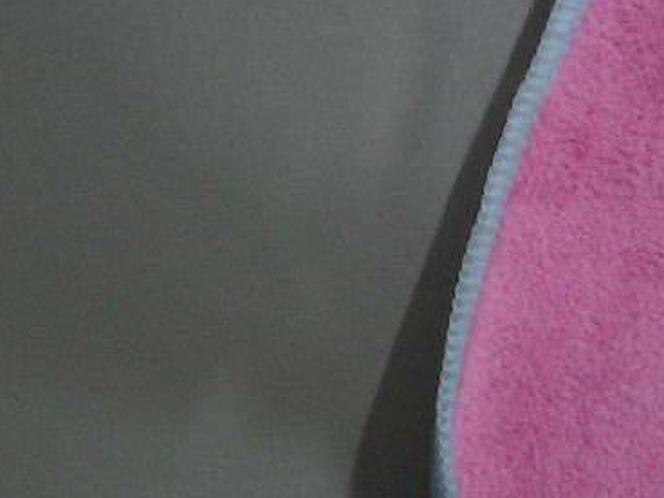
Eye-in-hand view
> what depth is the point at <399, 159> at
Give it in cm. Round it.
17cm
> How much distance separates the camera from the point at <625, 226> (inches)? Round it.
7in
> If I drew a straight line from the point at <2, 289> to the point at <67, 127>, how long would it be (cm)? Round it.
3cm
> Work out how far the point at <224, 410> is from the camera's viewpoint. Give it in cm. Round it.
17cm
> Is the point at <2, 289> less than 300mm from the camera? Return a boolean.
true
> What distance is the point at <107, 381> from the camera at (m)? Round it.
0.16m
